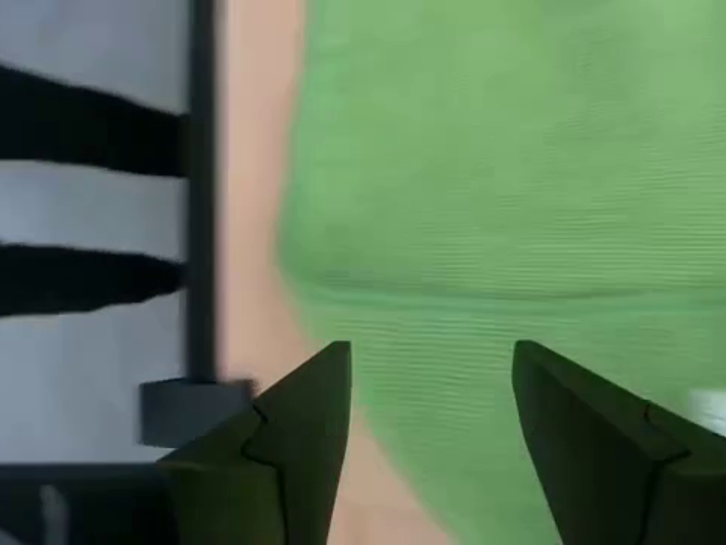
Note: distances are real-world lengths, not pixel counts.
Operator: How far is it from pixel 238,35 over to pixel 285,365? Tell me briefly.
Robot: About 13.8 cm.
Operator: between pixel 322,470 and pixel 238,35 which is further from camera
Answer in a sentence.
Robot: The farther one is pixel 238,35.
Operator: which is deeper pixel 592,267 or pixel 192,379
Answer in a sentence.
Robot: Pixel 192,379 is deeper.
